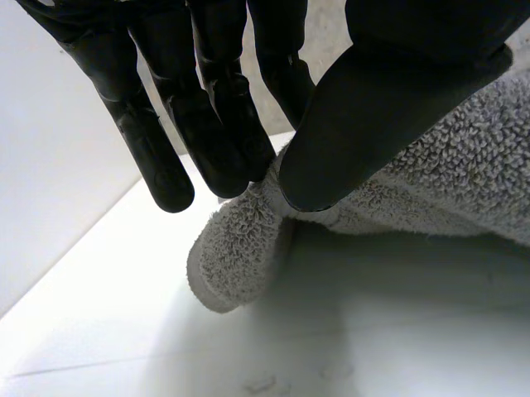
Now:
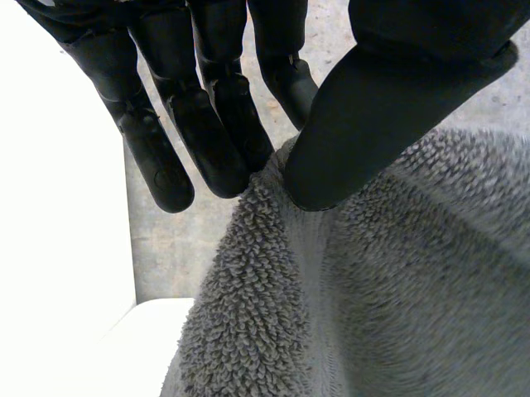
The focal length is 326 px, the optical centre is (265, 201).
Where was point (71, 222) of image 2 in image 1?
[54, 68]
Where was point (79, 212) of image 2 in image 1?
[59, 59]
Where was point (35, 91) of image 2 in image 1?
out of view
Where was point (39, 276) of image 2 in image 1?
[38, 119]
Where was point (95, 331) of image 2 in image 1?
[118, 182]
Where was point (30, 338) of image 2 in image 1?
[52, 178]
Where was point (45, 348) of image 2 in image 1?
[72, 189]
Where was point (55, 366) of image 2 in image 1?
[87, 207]
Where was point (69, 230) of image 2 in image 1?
[55, 76]
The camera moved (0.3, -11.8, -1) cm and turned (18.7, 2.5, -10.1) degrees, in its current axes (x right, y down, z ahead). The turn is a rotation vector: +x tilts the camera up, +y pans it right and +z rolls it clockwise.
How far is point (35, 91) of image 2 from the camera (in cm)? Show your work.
Match in image 1: out of view, so can't triangulate
Depth ≈ 42.7 cm
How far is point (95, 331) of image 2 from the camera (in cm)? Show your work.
Match in image 1: (118, 182)
Lens distortion: small
With the camera's turn undone = (118, 182) rotated by (-18.7, -2.5, 10.1) degrees = (93, 262)
Shift in y = 262 − 331 = -69 px
Pixels from centre = 262 − 201 = 61 px
Depth = (focal length × move down − pixels from centre × move ahead) ÷ shift = (326 × (-11.8) − 61 × (-1)) ÷ (-69) = (-3846.8 − (-61)) ÷ (-69) = -3785.8 ÷ (-69) = 54.9 cm
